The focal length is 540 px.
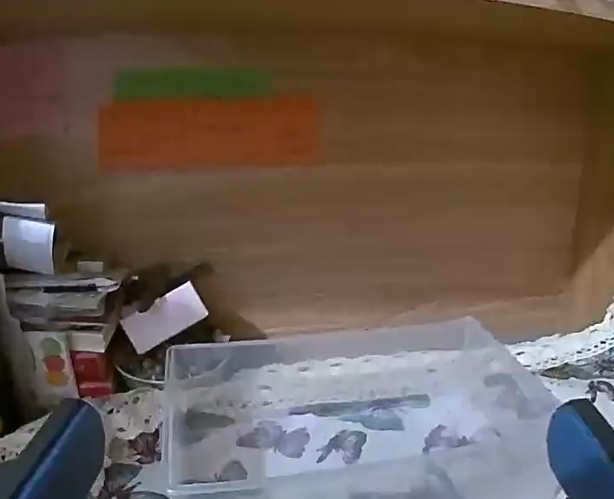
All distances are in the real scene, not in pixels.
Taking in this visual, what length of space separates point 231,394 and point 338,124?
0.875ft

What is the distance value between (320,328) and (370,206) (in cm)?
13.8

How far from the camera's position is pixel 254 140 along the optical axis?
0.49 m

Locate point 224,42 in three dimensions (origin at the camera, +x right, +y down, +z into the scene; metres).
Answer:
(-0.076, -0.188, 0.457)

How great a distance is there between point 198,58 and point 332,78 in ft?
0.41

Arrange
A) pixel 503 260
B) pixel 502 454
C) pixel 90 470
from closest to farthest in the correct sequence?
1. pixel 90 470
2. pixel 502 454
3. pixel 503 260

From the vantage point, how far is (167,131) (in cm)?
47.1

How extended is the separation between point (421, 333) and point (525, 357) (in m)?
0.15

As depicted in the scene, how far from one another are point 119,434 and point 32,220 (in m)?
0.17

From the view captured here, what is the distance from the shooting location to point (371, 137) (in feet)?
1.68

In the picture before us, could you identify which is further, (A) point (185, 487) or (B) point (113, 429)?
(B) point (113, 429)

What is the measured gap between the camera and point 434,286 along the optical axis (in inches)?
22.54

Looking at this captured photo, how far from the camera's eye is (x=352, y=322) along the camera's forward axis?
564mm

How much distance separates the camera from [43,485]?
0.08 metres

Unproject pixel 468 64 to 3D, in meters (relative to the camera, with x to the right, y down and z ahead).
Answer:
(0.164, -0.190, 0.506)

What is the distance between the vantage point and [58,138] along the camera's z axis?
1.476ft

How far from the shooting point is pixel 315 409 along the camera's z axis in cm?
44.6

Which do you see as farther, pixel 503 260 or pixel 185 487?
pixel 503 260

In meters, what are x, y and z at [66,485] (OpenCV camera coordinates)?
(-0.044, 0.043, 0.083)

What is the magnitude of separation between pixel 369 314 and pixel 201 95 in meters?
0.28

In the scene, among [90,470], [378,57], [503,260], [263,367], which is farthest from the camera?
[503,260]

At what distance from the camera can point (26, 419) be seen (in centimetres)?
37.1

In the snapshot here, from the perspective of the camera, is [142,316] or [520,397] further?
[142,316]
